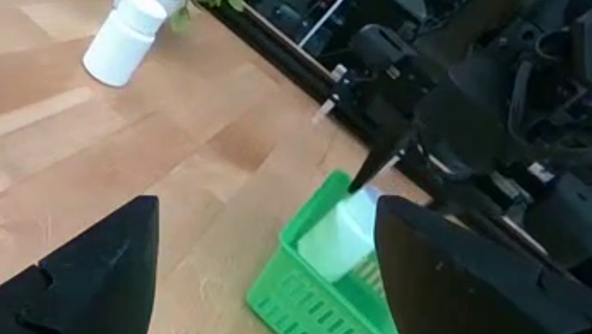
Query: how about the spot at pixel 130,14, is it farther than 16cm from the camera
Result: Yes.
Query: Which has more distance from the camera: the spot at pixel 428,276 or the spot at pixel 380,149?
Result: It would be the spot at pixel 380,149.
Query: Determine whether the spot at pixel 372,64 is positioned farther from the camera than the spot at pixel 132,95.
Result: No.
Query: What's the depth of the spot at pixel 69,230 in this frame?
Result: About 29.3cm from the camera.
Query: For this image, determine the depth of the spot at pixel 127,331.
Result: It's 8.1cm away.
